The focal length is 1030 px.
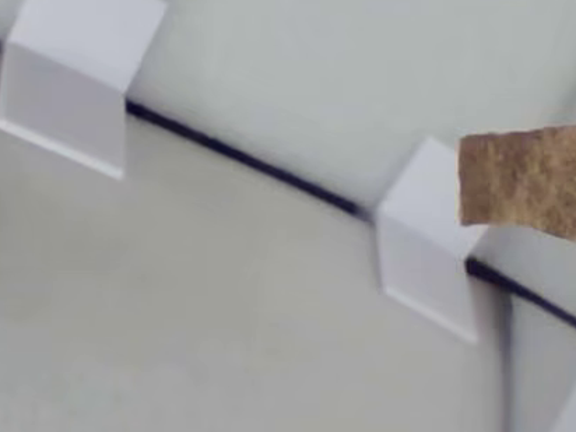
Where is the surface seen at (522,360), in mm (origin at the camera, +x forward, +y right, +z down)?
(677, 139, 86)

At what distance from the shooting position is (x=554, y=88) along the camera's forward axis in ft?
2.268

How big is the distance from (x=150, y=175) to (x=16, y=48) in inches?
3.73

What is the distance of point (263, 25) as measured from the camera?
59.3cm

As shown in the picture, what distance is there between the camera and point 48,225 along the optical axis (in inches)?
18.85

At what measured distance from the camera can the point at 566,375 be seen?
65.7 cm

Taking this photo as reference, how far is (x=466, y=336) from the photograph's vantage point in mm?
652

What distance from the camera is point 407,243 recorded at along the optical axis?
26.10 inches

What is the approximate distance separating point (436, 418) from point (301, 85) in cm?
19.9

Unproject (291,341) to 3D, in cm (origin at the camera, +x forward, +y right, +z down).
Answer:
(55.7, 0.2, 6.5)

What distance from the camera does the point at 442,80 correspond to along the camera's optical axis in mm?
655

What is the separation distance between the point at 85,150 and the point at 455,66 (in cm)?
25.0

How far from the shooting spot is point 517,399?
0.664 m

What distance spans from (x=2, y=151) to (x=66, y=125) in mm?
45

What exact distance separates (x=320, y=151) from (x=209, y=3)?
120mm

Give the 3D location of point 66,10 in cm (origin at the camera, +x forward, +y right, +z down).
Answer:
(53.7, -11.3, -10.7)

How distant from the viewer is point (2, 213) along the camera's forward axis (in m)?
0.463
